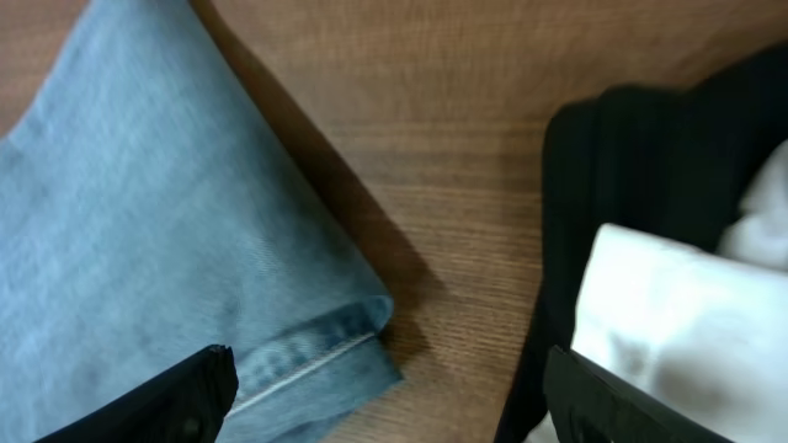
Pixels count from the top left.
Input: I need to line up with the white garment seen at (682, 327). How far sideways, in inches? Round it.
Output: 3 right
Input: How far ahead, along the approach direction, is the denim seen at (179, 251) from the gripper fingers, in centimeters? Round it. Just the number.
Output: 7
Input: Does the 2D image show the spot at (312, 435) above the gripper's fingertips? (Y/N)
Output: N
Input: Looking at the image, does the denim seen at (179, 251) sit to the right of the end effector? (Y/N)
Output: N
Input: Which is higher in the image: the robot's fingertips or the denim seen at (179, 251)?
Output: the denim seen at (179, 251)
